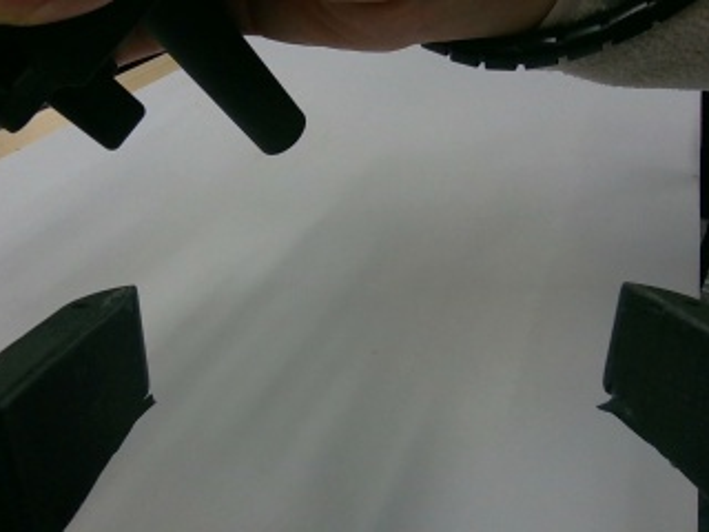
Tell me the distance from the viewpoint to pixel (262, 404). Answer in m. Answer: 0.226
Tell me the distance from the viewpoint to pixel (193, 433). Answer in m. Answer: 0.214
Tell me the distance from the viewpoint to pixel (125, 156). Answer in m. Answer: 0.394
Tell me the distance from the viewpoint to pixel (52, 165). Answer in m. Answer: 0.383
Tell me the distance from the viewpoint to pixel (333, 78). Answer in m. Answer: 0.512
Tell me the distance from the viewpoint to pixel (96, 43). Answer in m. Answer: 0.116
